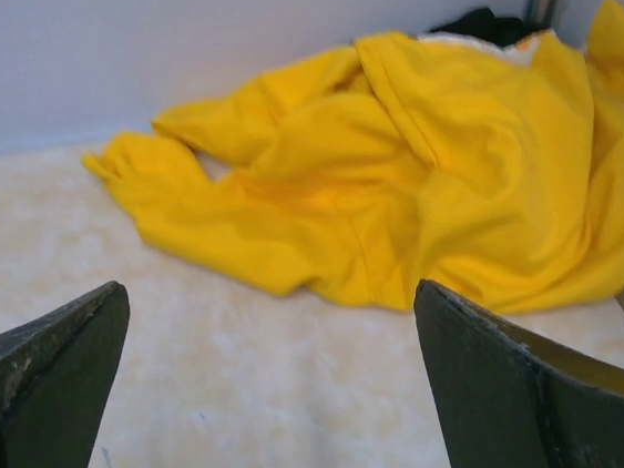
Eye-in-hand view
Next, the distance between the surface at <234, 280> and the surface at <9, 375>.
32.5 centimetres
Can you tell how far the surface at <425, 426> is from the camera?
31.6 centimetres
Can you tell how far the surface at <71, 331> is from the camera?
10.5 centimetres
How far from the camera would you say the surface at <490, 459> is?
10.0 centimetres
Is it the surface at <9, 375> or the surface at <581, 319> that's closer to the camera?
the surface at <9, 375>
